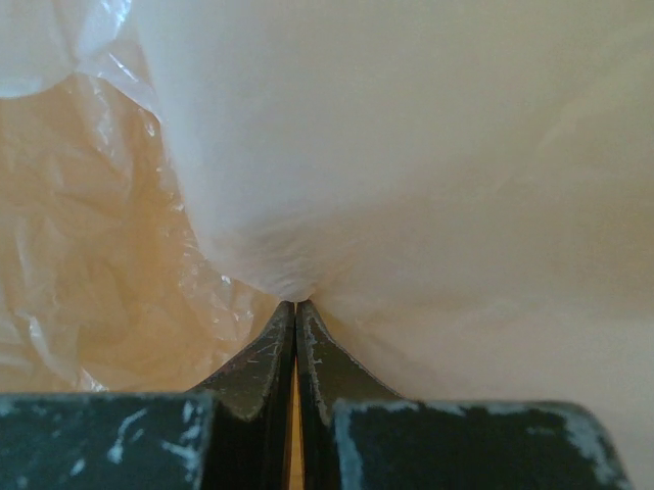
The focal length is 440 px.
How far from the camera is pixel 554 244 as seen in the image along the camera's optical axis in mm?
176

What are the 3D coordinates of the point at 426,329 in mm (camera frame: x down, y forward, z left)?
(33, 177, -39)

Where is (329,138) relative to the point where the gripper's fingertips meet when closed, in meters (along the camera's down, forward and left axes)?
(-0.062, 0.022, -0.011)

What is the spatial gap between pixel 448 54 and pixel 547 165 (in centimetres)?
5.6

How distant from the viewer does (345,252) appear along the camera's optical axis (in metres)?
0.17

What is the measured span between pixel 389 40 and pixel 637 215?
11.6 cm

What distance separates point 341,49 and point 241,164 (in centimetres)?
5.8

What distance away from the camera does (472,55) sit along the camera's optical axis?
165mm

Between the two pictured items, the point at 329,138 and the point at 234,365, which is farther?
the point at 329,138

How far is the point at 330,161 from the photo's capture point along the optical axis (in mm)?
170

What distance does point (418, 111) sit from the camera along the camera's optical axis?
0.551 ft

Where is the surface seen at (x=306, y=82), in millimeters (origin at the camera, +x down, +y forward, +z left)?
(-63, 169, 8)

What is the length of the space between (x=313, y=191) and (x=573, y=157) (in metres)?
0.10

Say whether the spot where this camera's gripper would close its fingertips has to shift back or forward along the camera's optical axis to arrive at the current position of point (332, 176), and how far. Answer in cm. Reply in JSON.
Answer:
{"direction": "forward", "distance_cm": 2.1}

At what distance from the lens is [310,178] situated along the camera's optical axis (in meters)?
0.17

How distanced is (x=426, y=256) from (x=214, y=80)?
107 mm

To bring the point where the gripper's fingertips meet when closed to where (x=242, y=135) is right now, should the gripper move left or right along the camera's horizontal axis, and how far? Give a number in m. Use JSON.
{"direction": "left", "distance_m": 0.023}

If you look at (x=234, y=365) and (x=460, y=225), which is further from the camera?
(x=460, y=225)

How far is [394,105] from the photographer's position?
16.9 cm

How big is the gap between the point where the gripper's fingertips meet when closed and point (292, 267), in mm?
30

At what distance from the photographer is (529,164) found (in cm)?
17.0

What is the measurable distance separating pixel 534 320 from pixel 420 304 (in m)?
0.05

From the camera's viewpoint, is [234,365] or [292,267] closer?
[234,365]

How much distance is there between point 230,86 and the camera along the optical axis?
0.17 m

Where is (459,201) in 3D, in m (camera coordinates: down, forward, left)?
(-0.017, 0.171, -0.050)
